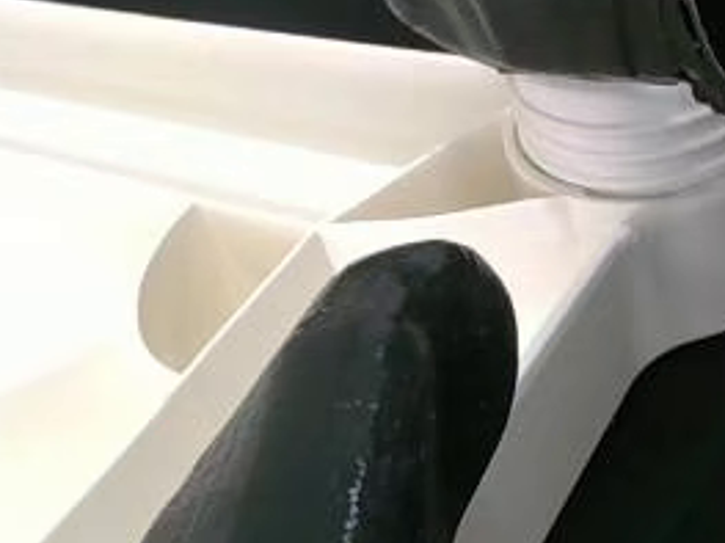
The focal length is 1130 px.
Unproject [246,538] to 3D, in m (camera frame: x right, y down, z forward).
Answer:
(-0.006, 0.014, 0.063)

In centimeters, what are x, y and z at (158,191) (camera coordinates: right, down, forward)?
(-4.0, -1.6, 23.7)

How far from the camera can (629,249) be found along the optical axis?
7.82 inches

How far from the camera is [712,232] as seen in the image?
0.199 m

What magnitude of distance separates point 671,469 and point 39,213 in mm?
144

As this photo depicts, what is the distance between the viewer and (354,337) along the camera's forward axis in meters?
0.077

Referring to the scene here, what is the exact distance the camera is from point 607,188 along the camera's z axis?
0.647 feet

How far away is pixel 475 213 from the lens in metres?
0.212

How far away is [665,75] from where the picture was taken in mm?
154

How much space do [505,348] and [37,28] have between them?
0.741 feet

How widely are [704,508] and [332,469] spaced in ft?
0.485

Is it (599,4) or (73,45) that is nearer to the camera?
(599,4)

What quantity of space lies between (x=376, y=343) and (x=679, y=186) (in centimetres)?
13.1

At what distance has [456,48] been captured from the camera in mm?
190

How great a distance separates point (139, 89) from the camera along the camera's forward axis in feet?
0.915

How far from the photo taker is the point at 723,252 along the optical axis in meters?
0.203

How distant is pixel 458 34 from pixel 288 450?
127 mm

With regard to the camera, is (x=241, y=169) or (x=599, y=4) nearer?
(x=599, y=4)

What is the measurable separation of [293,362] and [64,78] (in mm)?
234

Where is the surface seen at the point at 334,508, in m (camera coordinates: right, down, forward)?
(-0.001, 0.013, 0.064)
